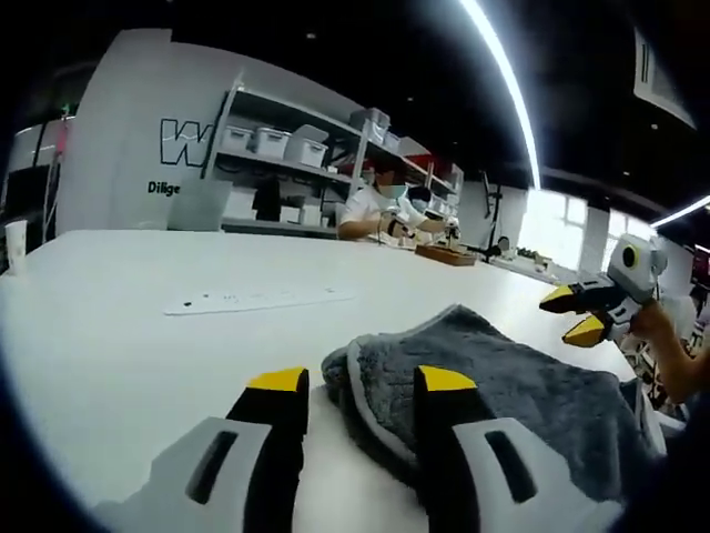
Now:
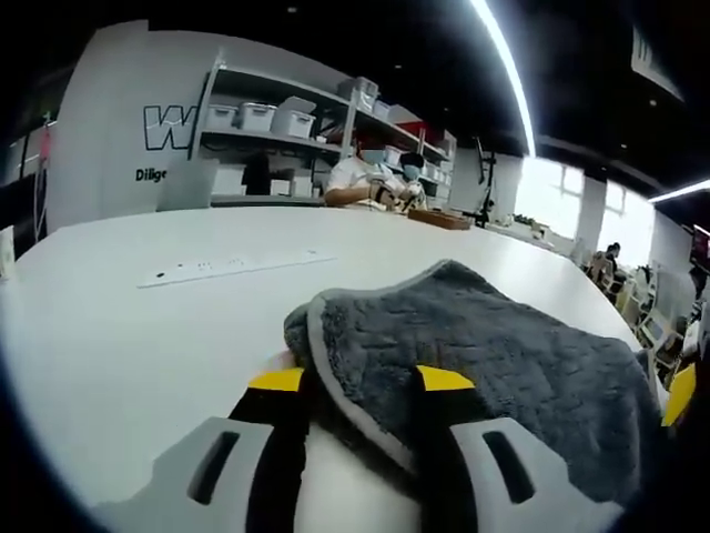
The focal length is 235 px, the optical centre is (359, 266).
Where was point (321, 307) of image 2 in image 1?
[357, 351]
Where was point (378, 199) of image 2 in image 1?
[391, 232]
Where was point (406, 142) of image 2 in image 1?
[414, 175]
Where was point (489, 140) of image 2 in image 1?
[495, 173]
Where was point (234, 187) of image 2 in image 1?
[245, 210]
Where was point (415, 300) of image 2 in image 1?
[429, 343]
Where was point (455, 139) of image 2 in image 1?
[462, 172]
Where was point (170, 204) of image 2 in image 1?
[181, 224]
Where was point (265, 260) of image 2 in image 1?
[287, 296]
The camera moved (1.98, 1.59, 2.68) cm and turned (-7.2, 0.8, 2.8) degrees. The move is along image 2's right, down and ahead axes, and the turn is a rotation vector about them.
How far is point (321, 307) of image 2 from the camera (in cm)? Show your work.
Match in image 1: (357, 351)
Lens distortion: small
Corrected for the turn = (357, 351) rotated by (7.2, -0.8, -2.8) degrees = (357, 319)
Parallax in x = 357 - 321 = 36 px
Pixels from centre = 357 - 359 = -2 px
Depth = (focal length * move right - pixels from centre * move ahead) / parallax = (235 * 1.98 - (-2) * 2.68) / 36 = (465.3 - (-5.36)) / 36 = 470.66 / 36 = 13.1 cm
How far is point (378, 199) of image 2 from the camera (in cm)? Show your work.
Match in image 1: (391, 232)
Lens distortion: small
Corrected for the turn = (391, 232) rotated by (7.2, -0.8, -2.8) degrees = (386, 200)
Parallax in x = 386 - 378 = 8 px, too small to triangulate
Depth by eye: about 130.1 cm
